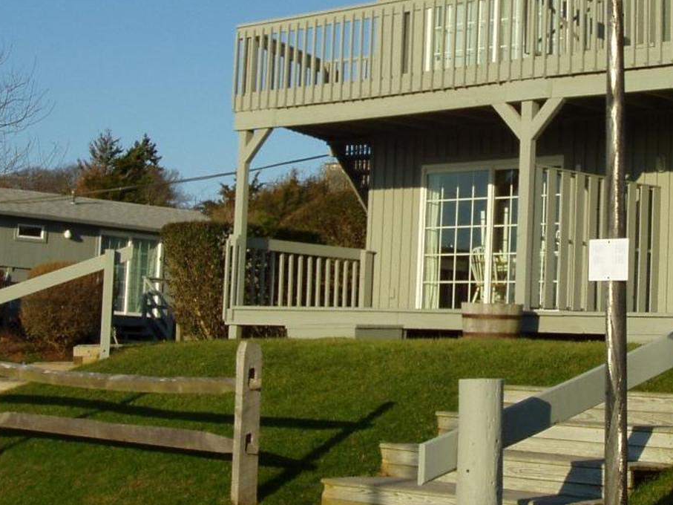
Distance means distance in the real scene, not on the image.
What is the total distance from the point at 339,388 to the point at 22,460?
277cm

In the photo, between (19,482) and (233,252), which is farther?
(233,252)

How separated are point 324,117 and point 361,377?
6375mm

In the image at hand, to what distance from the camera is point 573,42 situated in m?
16.8

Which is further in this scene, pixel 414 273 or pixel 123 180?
pixel 123 180

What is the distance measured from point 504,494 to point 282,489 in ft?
6.07

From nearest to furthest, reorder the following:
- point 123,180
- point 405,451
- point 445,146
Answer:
1. point 405,451
2. point 445,146
3. point 123,180

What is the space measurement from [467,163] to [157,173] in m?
40.4

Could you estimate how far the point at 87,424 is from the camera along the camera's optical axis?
11.9 m

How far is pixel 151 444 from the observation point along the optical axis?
1128 centimetres

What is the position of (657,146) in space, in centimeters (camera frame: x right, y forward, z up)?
(393, 1796, 129)

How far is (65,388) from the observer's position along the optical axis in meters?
15.8

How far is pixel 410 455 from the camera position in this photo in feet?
37.0

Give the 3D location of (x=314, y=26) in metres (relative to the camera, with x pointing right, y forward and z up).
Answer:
(-0.29, 19.50, 2.98)

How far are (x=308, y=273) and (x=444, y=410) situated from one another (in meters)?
8.05

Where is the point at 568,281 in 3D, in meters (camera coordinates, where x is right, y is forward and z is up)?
(2.62, 16.73, -0.33)

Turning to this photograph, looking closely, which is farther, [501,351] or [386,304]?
[386,304]

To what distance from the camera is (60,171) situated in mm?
66995

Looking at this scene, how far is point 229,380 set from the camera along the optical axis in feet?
35.0

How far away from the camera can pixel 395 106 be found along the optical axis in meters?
18.6

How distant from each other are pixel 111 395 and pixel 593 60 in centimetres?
638

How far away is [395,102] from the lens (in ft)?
61.2

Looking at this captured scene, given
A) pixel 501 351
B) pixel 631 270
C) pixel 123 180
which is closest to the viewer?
pixel 501 351
